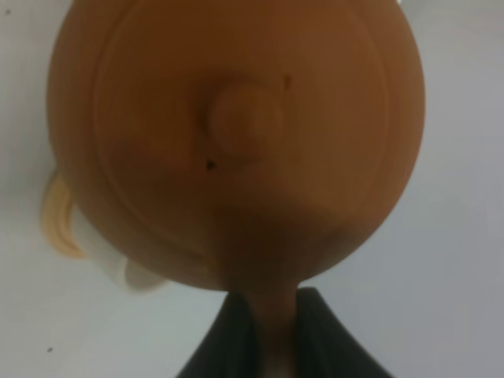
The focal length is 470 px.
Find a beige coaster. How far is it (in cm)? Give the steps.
Pixel: (58, 204)
Endpoints: (41, 221), (69, 215)
Span in pixels = sqrt((69 - 41)^2 + (221 - 215)^2) = 29 px
Real span: about 1.2 cm
Distance = focal length * real span / span in pixels = 470 * 1.2 / 29 = 19.4 cm
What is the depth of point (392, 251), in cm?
41.5
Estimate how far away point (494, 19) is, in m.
0.356
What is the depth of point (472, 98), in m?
0.375
